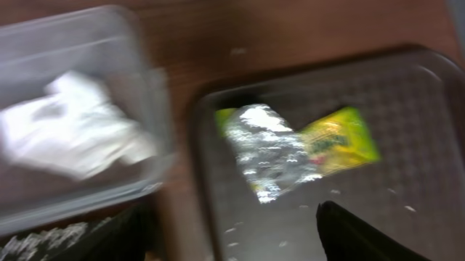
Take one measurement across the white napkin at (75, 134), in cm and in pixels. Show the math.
True span ≈ 11.5 cm
Endpoints: (24, 164), (119, 109)
Apparent span = sqrt((119 - 24)^2 + (164 - 109)^2) = 110 px
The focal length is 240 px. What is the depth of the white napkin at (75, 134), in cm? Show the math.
Distance = focal length * true span / apparent span = 240 * 11.5 / 110 = 25.1 cm
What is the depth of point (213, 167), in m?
0.248
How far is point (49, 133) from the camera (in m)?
0.242
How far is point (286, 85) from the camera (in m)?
0.252
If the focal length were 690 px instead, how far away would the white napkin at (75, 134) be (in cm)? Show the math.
Distance = focal length * true span / apparent span = 690 * 11.5 / 110 = 72.1 cm
